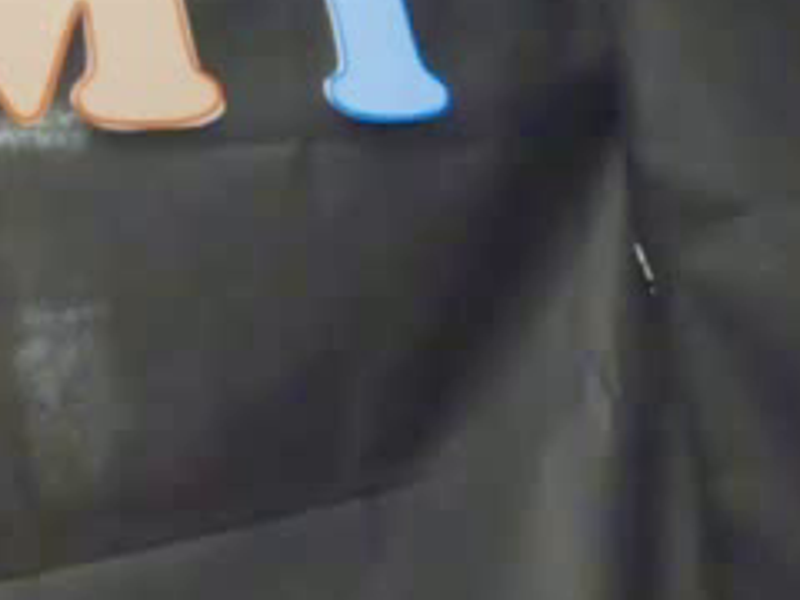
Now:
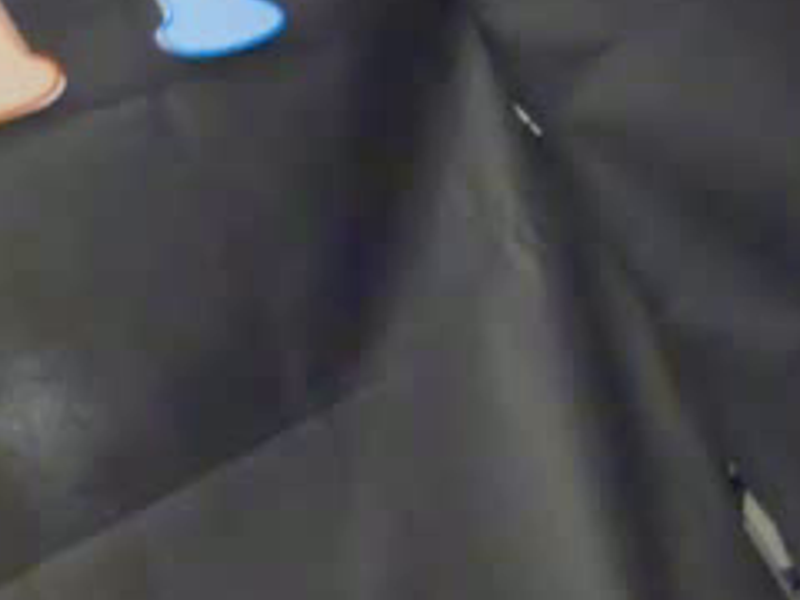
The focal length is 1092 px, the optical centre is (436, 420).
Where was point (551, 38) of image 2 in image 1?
[692, 188]
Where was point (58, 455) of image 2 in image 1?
[105, 467]
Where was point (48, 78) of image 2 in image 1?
[209, 98]
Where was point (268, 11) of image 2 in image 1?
[436, 89]
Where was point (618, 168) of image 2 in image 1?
[714, 333]
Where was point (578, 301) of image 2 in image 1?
[638, 447]
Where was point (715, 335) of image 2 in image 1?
[755, 510]
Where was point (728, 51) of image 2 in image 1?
out of view
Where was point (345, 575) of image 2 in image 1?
out of view
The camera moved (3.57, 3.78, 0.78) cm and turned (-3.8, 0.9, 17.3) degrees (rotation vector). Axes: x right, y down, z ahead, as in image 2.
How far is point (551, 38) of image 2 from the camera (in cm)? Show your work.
Same point in image 1: (692, 188)
Lens distortion: too large to triangulate
Depth ≈ 117.1 cm
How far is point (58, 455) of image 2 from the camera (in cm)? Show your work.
Same point in image 1: (105, 467)
Lens distortion: too large to triangulate
Depth ≈ 78.1 cm
